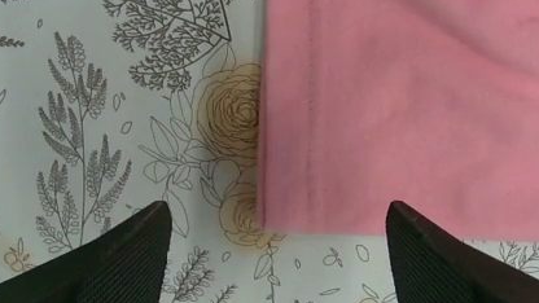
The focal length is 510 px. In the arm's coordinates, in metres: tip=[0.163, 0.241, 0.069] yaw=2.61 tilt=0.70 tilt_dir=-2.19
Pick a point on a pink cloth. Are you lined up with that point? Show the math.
Pink cloth: at (509, 96)
Where the gripper would land if it went straight down: (269, 172)
Offset right in the picture ≈ 0.096 m
Offset up in the picture ≈ 0.030 m
Picture right, in the arm's axes = (cos(yaw), sin(yaw)) = (cos(2.61), sin(2.61)) = (-0.862, 0.507)
Picture up, in the arm's axes = (-sin(yaw), cos(yaw)) = (-0.507, -0.862)
Move = offset right * picture right + offset up * picture up = 0.096 * (-0.862, 0.507) + 0.030 * (-0.507, -0.862) = (-0.098, 0.023) m
Goal = tip + move = (0.163, 0.241) + (-0.098, 0.023) = (0.065, 0.264) m
Length of the move = sqrt((-0.098)^2 + 0.023^2) = 0.101 m
Lined up (within 0.02 m)? 0.101 >= 0.02, so no
